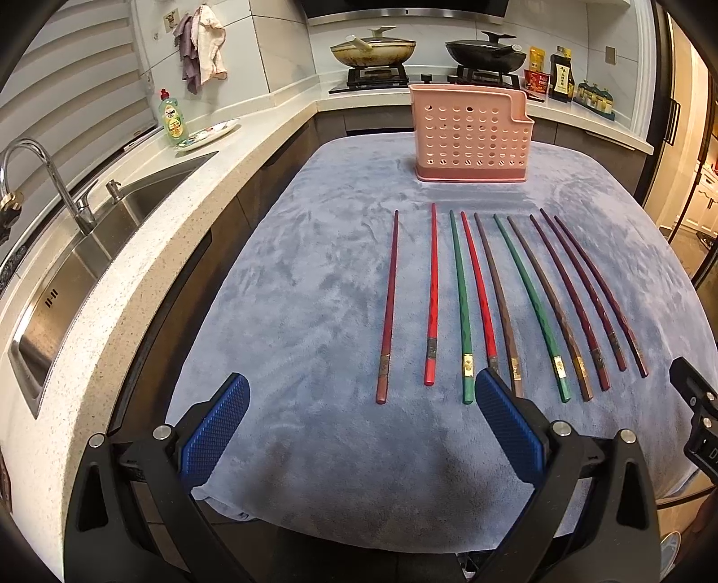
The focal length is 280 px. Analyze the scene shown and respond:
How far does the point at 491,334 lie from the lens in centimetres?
20.9

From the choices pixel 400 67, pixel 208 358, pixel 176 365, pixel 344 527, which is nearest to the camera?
pixel 344 527

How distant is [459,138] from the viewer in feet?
1.072

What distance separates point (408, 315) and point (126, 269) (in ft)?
1.054

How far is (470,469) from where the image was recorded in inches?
5.82

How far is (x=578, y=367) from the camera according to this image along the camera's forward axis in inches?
6.72

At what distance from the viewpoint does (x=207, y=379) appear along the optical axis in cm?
22.1

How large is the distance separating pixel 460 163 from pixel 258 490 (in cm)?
45.0

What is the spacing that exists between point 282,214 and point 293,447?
0.314 meters

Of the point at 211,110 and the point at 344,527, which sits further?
the point at 211,110

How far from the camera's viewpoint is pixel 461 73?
0.836 m

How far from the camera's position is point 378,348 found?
0.223 metres

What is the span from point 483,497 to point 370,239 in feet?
0.908

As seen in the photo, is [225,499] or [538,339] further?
[538,339]

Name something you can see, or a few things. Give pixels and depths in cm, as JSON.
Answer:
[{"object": "pink holder", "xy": [469, 134], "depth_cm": 31.8}, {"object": "grey cloth", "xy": [291, 291], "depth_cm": 27.7}, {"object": "chopsticks", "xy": [464, 310], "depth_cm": 22.8}, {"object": "dark red chopstick", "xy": [389, 310], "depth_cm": 24.5}]

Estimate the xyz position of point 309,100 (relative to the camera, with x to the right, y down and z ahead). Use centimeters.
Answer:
(-15.7, -59.5, 70.5)

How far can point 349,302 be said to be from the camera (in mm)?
257

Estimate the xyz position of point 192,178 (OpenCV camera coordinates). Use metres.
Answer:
(-0.287, -0.193, 0.383)
